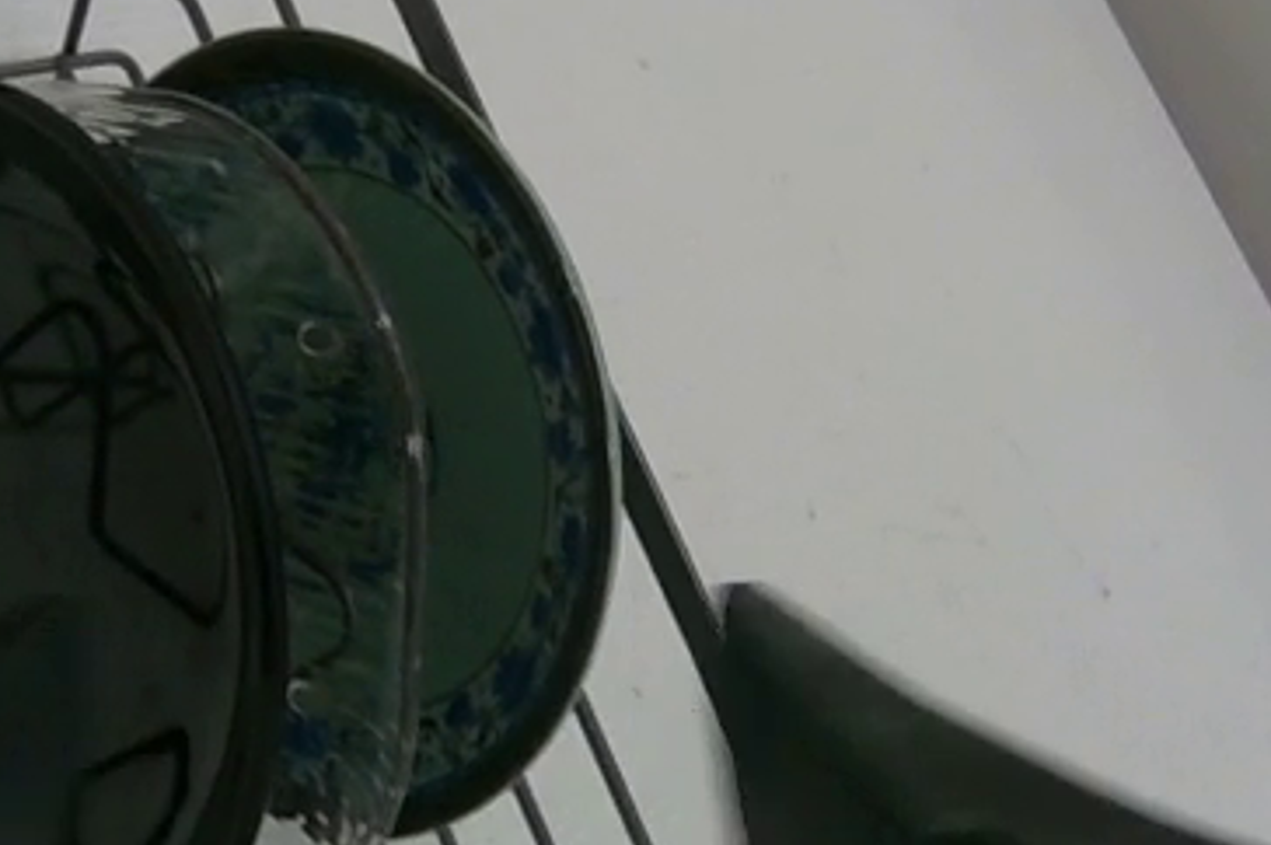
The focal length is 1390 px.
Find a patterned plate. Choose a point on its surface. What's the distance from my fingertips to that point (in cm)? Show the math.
Where the fingertips would meet: pixel (398, 621), depth ≈ 14.9 cm
Patterned plate: pixel (459, 242), depth ≈ 23.5 cm
Ahead = object depth − fingertip depth = 23.5 − 14.9 = 8.6 cm
Right of the fingertips ≈ 0.7 cm
Down from the fingertips ≈ -5.3 cm
Distance = √(ahead² + right² + down²) = √(8.6² + 0.7² + (-5.3)²) = 10.1 cm
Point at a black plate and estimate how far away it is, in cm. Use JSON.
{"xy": [85, 459], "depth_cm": 20.5}
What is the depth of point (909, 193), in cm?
48.2
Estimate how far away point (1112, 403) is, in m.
0.49
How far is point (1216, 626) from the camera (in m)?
0.48
